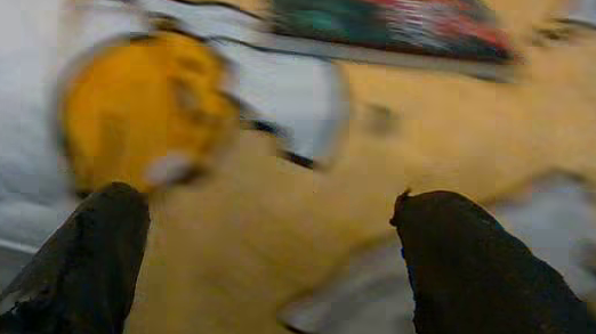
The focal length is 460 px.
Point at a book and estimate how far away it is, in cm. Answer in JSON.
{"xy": [332, 9], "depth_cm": 36.8}
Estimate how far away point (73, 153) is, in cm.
31.9
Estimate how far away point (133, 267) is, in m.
0.089
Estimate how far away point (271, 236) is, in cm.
30.5
